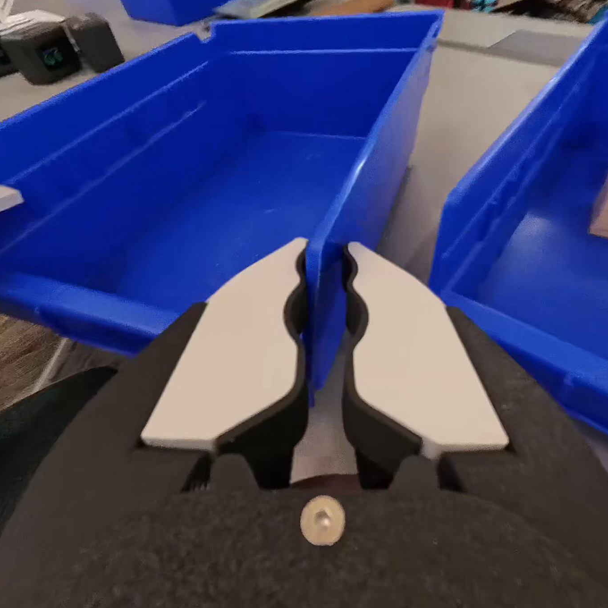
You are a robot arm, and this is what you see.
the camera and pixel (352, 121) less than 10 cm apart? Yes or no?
no
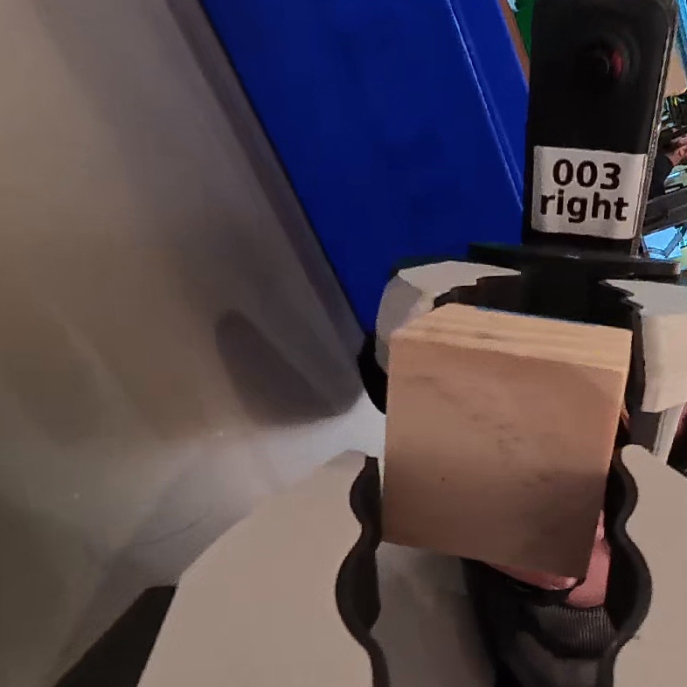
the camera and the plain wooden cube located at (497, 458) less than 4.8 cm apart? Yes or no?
no
